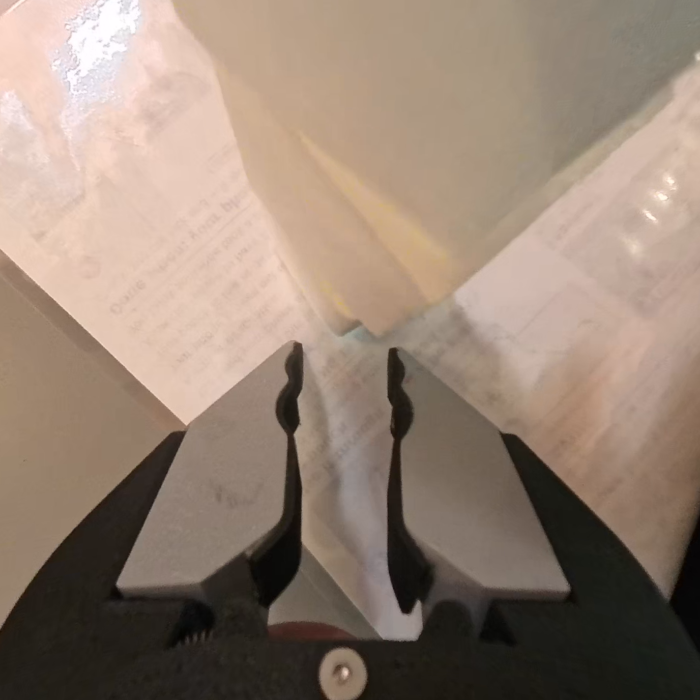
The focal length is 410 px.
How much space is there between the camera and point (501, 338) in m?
0.16

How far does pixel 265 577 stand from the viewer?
0.220 feet

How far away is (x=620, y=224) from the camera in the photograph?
0.16m

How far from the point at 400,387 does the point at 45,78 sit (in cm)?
16.5

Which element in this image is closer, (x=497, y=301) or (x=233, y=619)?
(x=233, y=619)

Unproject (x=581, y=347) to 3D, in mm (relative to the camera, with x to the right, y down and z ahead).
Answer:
(87, 0, 156)

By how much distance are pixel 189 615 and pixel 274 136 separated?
0.485 feet

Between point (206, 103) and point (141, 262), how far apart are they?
0.207 feet

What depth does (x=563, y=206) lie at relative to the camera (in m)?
0.16

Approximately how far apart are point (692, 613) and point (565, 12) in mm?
186

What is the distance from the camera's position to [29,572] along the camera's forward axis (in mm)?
135

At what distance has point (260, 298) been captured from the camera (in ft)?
0.51

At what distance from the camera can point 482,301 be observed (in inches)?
6.23

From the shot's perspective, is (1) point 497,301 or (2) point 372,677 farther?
(1) point 497,301

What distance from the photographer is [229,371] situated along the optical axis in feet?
0.49

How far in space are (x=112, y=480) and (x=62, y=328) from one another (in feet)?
0.18

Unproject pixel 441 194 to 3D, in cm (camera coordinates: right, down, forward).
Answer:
(1.3, -2.1, 6.0)

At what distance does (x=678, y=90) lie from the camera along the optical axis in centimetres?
17.3

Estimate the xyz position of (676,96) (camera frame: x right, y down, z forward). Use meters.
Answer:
(0.128, -0.098, 0.172)

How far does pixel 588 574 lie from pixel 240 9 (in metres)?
0.10
